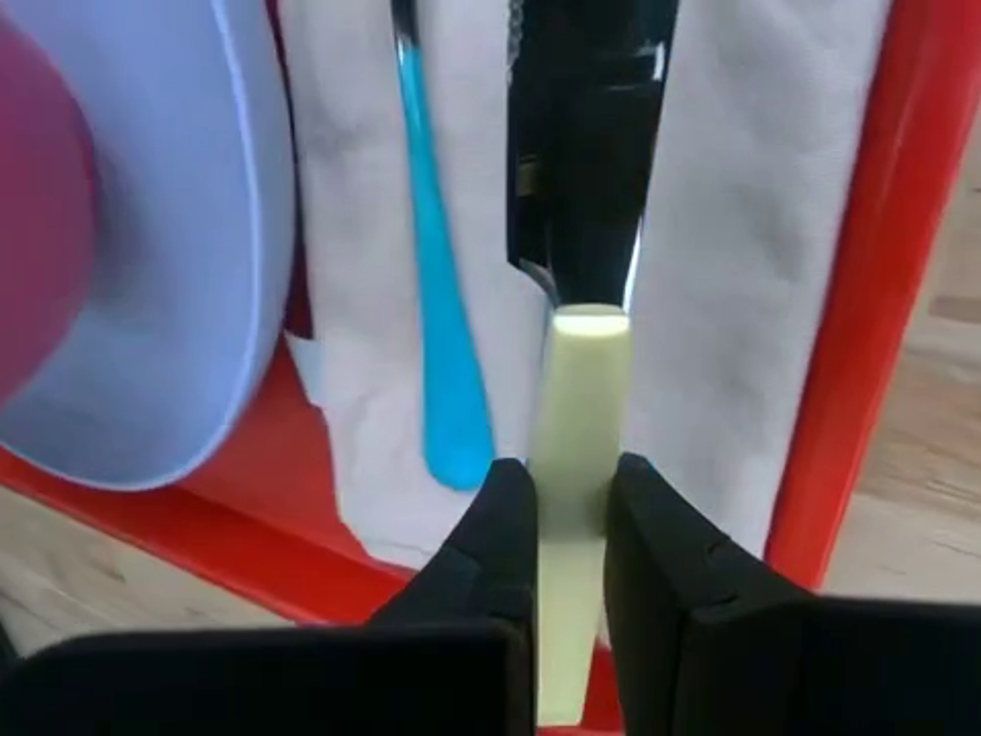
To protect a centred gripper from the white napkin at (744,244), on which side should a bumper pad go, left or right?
right
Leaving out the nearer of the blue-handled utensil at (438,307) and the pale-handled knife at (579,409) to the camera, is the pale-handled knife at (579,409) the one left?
no
